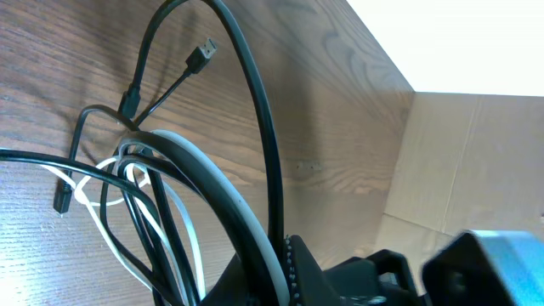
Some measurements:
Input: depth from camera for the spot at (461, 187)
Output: About 776 mm.
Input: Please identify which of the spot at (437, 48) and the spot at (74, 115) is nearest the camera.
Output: The spot at (74, 115), it seems.
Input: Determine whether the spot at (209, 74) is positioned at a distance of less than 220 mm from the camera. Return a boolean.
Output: False
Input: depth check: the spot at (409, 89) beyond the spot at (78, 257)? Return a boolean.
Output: True
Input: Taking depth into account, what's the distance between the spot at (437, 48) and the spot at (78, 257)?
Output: Approximately 706 mm.
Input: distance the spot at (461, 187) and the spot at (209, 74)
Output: Straight line: 782 mm.
